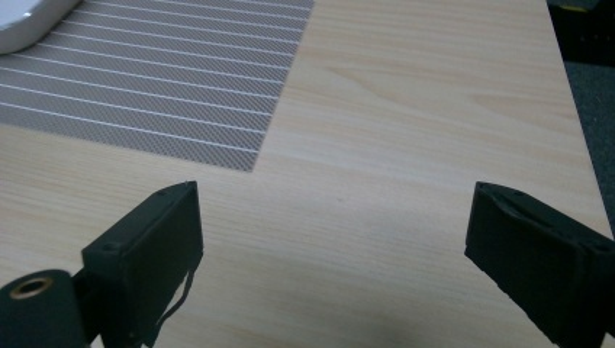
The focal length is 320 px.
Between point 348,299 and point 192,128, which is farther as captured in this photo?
point 192,128

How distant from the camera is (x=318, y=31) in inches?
8.42

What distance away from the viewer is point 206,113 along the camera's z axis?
17.6cm

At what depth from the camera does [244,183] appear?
0.504ft

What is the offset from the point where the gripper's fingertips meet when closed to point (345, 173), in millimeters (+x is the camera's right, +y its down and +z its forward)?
(10, -7, 44)

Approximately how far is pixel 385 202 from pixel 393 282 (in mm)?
37

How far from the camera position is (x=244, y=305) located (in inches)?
4.93

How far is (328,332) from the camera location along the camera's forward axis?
121 millimetres

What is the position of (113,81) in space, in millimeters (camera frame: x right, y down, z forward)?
(-116, -55, 188)

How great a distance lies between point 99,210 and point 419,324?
0.487 ft

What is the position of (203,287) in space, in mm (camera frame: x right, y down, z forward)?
(-42, 47, 129)

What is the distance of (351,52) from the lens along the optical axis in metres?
0.203

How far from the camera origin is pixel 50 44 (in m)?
0.206

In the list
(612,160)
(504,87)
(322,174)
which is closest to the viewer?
(322,174)

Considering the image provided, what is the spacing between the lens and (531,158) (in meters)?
0.162

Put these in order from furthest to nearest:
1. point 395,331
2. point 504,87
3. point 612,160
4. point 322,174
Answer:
point 612,160, point 504,87, point 322,174, point 395,331

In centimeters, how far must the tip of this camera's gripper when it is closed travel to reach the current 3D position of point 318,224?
3.5

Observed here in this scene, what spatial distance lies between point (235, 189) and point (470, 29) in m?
0.193

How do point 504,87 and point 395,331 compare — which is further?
point 504,87

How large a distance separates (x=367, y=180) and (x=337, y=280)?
0.051m

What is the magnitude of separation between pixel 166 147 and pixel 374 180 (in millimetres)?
109

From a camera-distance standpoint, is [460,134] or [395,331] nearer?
[395,331]

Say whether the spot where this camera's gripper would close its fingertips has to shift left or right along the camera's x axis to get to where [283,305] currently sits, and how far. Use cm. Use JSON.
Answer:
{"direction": "left", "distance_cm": 1.8}

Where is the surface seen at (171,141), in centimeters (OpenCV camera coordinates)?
(-7.1, -1.7, 16.6)

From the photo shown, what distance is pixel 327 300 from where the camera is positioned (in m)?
0.126

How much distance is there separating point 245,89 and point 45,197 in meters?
0.114

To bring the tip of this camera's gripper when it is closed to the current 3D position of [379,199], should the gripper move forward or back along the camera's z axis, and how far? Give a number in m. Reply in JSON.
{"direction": "forward", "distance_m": 0.037}
